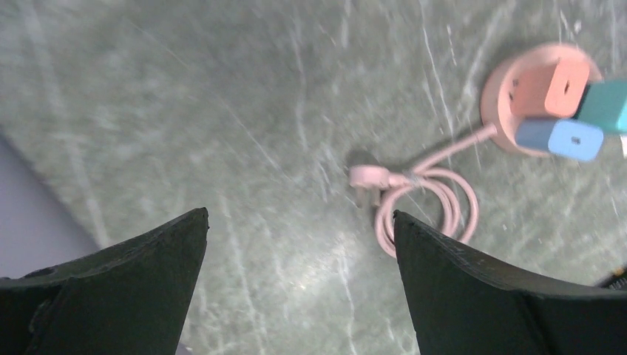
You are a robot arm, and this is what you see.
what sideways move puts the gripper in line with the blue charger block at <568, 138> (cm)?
20.9 cm right.
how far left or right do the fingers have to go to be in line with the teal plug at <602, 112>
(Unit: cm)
23.8 cm right.
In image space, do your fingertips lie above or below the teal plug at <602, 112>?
Below.
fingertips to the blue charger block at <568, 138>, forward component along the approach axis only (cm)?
10.5 cm.
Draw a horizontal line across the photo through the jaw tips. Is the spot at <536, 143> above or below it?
Above.
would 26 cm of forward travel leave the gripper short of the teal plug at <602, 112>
Nope.
